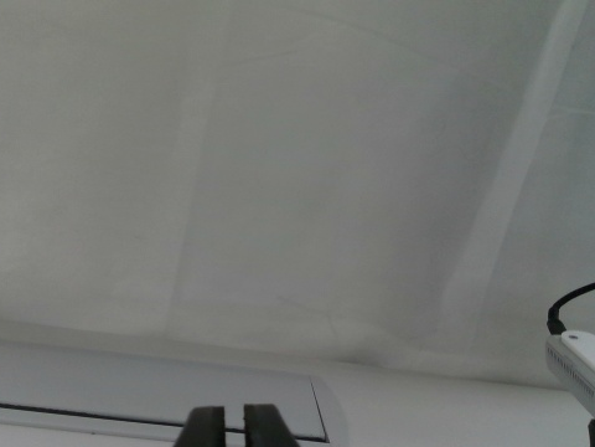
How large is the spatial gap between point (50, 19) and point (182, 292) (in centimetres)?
28.1

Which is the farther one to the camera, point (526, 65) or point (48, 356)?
point (526, 65)

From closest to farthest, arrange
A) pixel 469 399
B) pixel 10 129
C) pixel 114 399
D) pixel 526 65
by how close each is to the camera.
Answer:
pixel 114 399 < pixel 10 129 < pixel 526 65 < pixel 469 399

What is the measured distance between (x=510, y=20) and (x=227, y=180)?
11.57 inches

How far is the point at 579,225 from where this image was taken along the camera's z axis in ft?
1.976

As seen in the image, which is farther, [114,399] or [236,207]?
[236,207]

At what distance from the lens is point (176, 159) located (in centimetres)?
52.0

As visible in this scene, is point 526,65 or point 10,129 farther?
point 526,65

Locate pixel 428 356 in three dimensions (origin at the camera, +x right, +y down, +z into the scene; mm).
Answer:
(144, 148, 636)

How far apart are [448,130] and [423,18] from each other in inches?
4.19

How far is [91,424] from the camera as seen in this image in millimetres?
431

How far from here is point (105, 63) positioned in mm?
484

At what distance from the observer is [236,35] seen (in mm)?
489

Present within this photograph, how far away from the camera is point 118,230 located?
539 mm

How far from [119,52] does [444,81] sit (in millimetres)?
295

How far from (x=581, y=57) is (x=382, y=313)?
0.311 metres

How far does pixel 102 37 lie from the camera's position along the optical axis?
47.6 cm

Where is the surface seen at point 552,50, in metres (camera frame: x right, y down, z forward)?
(0.233, -0.159, 0.537)

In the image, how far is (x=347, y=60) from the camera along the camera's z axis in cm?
51.1

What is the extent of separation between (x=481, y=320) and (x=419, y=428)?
0.158 metres

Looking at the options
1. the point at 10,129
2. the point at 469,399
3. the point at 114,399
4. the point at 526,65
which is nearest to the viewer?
the point at 114,399

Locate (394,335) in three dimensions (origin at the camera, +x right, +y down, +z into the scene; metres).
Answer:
(0.105, 0.122, 0.622)

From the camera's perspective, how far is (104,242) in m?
0.542
